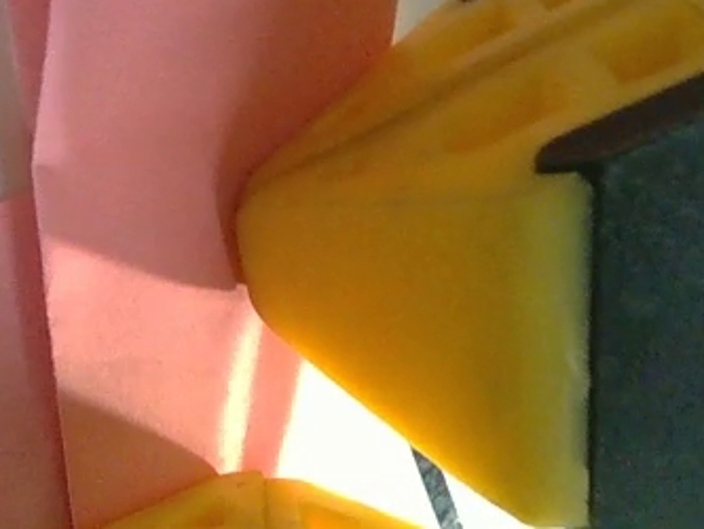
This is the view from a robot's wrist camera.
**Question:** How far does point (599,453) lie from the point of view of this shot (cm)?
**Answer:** 6.8

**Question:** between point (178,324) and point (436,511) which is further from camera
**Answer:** point (436,511)

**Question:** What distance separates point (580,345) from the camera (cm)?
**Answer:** 6.3

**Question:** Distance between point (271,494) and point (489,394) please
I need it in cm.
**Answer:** 2.9

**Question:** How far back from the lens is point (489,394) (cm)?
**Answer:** 6.9

